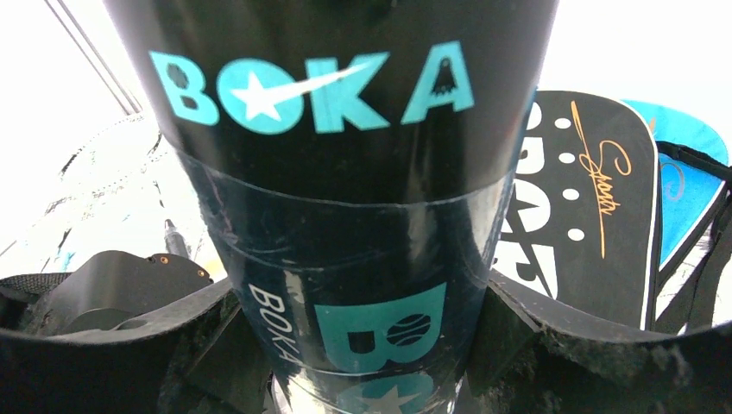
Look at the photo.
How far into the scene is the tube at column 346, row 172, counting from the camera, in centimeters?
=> 5.1 cm
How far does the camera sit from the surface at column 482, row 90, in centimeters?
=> 5.0 cm
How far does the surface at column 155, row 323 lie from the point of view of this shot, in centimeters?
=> 7.6 cm
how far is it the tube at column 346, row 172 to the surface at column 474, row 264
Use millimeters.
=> 37 mm
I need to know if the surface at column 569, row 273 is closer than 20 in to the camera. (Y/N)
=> Y
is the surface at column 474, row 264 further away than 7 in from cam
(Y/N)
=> N
